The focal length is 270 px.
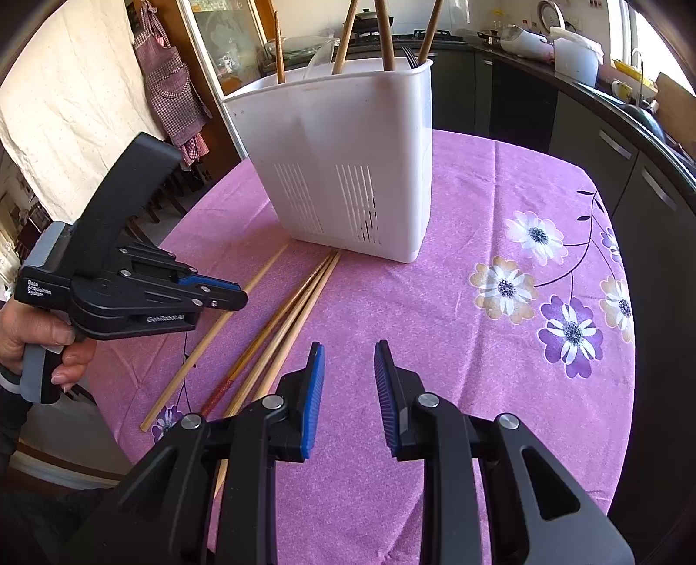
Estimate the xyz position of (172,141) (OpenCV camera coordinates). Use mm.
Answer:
(-839, -702, 954)

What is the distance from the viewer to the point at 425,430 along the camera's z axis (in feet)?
0.237

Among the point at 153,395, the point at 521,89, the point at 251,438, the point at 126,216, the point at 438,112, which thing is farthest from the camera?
the point at 438,112

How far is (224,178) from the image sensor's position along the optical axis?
406 mm

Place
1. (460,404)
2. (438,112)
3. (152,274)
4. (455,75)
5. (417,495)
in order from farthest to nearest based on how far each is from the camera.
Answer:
(438,112)
(455,75)
(152,274)
(460,404)
(417,495)

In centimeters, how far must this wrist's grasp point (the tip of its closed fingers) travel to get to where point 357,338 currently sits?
6.8

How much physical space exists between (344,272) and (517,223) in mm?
186

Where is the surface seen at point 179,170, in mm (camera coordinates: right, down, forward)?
(-1466, -1029, 1866)

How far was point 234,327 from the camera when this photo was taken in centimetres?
22.3

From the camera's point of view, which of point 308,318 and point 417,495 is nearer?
point 417,495

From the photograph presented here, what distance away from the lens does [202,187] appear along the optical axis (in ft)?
6.456

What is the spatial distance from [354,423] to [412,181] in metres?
0.160

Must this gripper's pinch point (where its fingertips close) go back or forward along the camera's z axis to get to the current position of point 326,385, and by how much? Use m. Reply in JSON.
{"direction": "forward", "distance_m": 0.051}

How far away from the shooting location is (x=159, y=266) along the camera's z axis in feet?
0.592

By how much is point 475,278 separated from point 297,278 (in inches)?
6.14

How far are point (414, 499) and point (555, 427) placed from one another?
0.109m

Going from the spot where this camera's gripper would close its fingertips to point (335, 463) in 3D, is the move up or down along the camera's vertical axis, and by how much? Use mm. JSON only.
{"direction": "down", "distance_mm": 79}

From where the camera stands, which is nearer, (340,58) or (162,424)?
(340,58)

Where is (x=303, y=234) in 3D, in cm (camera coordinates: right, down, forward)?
(-4.1, -5.1, 25.3)

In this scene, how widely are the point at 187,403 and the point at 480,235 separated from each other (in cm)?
30.9

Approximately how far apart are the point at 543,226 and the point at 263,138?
27.6cm

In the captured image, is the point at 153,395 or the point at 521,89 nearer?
the point at 153,395

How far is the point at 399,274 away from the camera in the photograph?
223 millimetres

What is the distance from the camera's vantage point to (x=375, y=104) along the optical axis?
11.5 centimetres

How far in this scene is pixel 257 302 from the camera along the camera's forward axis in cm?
23.4

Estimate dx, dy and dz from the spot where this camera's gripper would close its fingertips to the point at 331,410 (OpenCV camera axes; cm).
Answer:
(-1.1, 4.8, 4.0)

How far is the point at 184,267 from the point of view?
19.1cm
